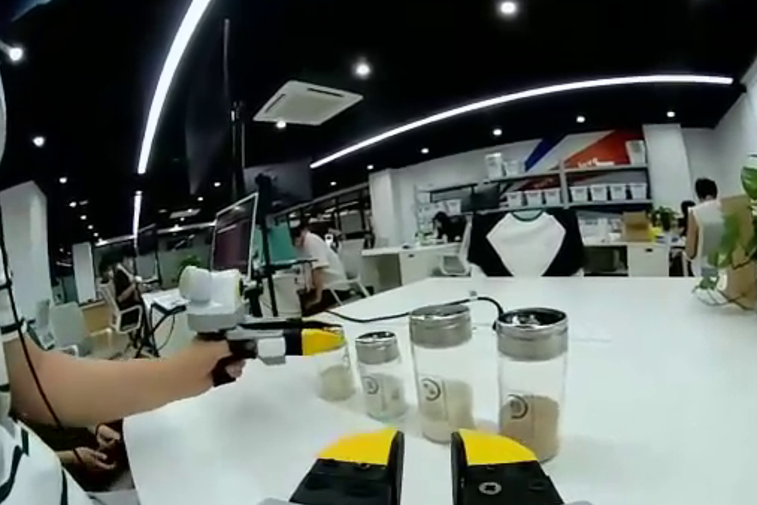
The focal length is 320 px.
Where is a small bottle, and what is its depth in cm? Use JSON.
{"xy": [378, 350], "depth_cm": 30.7}
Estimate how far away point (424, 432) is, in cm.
27.9
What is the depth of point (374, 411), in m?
0.321
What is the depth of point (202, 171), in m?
0.809
